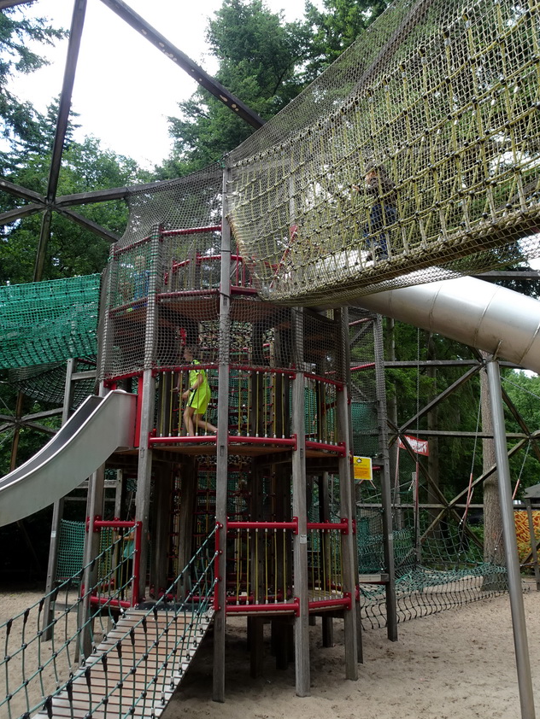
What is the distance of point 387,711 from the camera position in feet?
19.7

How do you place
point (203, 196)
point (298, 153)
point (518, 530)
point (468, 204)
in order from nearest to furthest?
point (468, 204) < point (298, 153) < point (203, 196) < point (518, 530)

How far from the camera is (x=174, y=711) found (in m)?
5.85

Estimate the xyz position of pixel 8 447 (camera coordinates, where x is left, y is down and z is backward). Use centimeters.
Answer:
(742, 250, -1729)

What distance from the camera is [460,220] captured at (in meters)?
4.27

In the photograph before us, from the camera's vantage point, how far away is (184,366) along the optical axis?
6777mm

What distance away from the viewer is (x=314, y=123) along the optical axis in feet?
18.8

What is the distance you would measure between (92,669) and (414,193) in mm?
4812

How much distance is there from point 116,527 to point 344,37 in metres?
16.0

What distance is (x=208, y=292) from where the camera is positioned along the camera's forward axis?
701 cm

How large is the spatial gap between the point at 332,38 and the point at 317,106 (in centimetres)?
1539

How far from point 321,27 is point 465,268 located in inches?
708

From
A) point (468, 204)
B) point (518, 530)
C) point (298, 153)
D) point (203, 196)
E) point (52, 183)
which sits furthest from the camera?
point (518, 530)

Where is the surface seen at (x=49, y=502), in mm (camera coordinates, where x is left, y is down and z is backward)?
(1835, 1187, -5095)

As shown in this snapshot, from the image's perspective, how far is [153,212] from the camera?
7647 millimetres

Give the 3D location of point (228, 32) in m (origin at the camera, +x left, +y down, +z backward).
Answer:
(1.38, -10.90, -20.12)

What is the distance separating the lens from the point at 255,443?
6735mm

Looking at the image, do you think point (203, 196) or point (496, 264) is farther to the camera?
point (203, 196)

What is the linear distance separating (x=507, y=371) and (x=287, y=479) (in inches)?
1151

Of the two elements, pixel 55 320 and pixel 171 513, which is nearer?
pixel 171 513

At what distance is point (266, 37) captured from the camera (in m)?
19.9

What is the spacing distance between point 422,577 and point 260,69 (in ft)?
52.1
